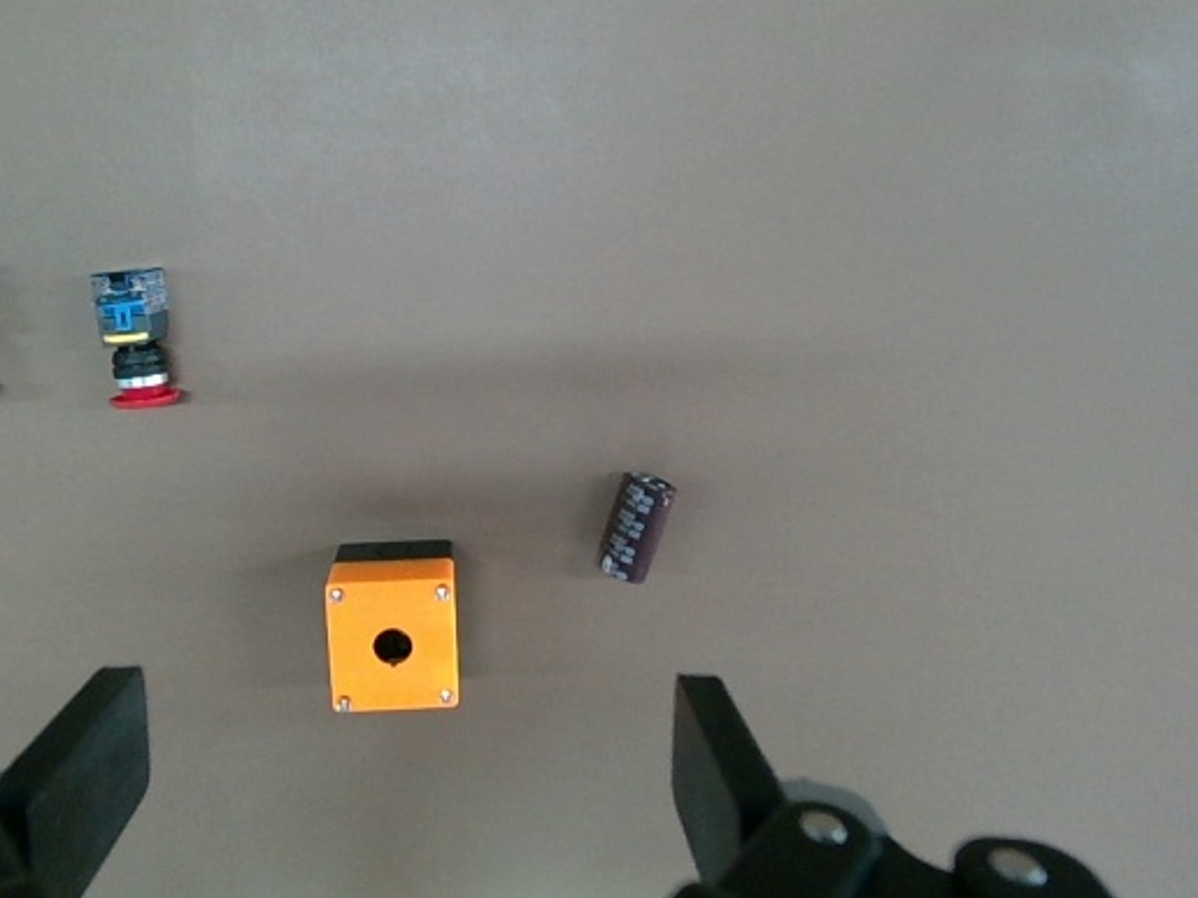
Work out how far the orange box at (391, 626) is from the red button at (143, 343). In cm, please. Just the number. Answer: 21.2
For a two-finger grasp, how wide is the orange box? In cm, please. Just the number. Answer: 7.5
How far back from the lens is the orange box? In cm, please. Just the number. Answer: 50.6
